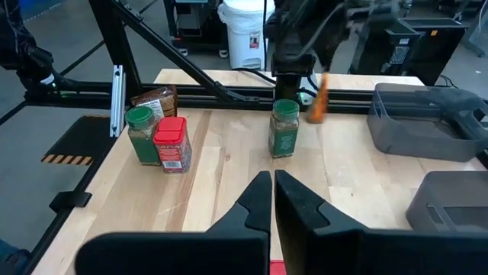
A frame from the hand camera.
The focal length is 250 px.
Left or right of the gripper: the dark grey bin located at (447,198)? right
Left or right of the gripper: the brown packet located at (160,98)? left
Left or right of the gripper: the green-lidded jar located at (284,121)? right
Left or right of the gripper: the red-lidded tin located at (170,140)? left
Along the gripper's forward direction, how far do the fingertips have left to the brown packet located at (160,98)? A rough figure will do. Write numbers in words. thirteen inches
